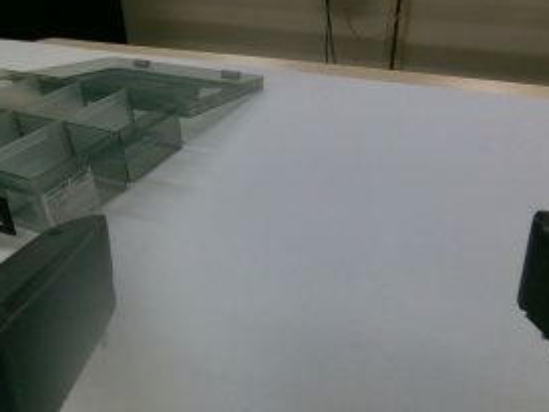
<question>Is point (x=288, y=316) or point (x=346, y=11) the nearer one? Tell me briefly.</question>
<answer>point (x=288, y=316)</answer>
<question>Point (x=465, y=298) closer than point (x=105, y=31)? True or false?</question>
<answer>True.</answer>
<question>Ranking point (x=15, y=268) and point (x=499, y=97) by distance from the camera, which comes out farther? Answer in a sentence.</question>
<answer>Point (x=499, y=97), it's more distant.</answer>
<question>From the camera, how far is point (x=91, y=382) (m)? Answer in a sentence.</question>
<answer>It's about 0.173 m away.</answer>
